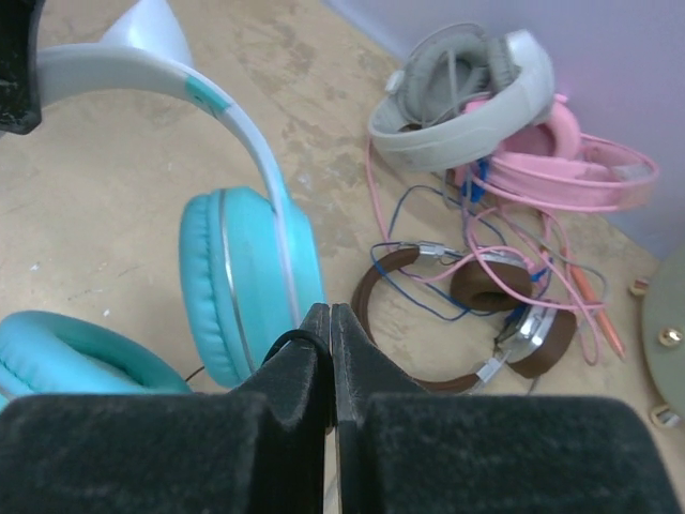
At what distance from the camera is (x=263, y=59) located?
1.809 feet

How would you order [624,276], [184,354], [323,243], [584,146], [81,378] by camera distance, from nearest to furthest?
1. [81,378]
2. [184,354]
3. [323,243]
4. [584,146]
5. [624,276]

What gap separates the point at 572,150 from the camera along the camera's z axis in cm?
52.4

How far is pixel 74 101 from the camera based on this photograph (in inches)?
17.96

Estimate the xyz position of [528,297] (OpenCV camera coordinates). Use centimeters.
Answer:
(18.0, 3.9, 45.3)

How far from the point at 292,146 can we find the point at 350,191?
81 mm

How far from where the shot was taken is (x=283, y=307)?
18.5 centimetres

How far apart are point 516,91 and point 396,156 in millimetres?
122

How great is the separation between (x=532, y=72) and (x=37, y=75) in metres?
0.390

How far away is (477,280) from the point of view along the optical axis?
0.448 meters

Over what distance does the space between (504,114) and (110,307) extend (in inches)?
15.07

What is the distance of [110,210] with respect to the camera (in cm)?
42.6

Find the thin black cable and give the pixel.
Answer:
(292, 336)

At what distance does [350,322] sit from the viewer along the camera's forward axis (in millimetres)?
122

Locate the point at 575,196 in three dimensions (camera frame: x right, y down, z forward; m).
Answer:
(0.207, -0.054, 0.416)

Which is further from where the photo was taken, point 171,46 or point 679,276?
point 679,276

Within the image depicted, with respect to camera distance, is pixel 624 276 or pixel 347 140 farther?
pixel 624 276

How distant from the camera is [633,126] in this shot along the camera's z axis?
0.539 m
